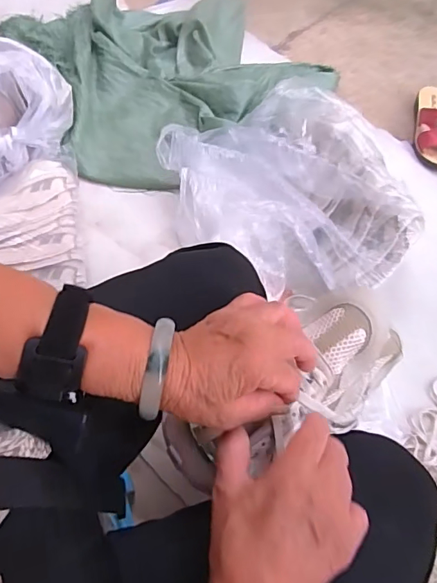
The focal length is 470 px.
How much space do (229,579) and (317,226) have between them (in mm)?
635

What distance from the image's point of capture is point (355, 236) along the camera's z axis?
79.4 centimetres

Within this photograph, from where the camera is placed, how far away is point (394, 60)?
1.13 meters

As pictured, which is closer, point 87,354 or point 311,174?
point 87,354

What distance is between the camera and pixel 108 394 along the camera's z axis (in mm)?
300

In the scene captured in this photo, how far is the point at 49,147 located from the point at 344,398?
770mm

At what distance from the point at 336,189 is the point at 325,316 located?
0.46 meters

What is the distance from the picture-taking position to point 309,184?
820mm

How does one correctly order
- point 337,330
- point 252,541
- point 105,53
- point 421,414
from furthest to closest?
point 105,53 > point 421,414 > point 337,330 > point 252,541

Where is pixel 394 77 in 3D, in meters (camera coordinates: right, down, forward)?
(0.431, -0.524, 1.098)

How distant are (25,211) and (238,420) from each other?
0.61 metres

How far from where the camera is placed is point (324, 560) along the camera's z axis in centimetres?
28.7

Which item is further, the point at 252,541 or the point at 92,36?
the point at 92,36

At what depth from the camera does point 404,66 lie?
1.11 metres

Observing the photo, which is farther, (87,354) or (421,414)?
(421,414)

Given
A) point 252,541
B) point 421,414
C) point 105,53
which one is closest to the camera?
point 252,541

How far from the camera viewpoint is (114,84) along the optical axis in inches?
41.92

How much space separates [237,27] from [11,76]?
645 mm

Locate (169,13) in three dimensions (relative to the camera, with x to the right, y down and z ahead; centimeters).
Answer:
(-13.0, -74.6, 118.9)

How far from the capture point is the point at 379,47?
1155 millimetres

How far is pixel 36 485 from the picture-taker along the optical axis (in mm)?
305

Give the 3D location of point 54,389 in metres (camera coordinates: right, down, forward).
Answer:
(-0.103, 0.060, 0.301)

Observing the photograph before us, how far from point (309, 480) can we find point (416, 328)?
63.8 centimetres
